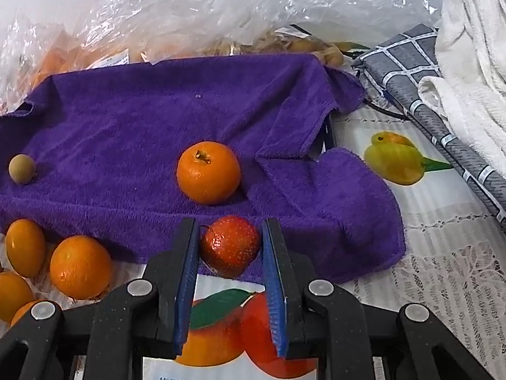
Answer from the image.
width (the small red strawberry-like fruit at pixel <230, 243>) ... 20 millimeters
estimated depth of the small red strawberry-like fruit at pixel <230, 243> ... 106 millimeters
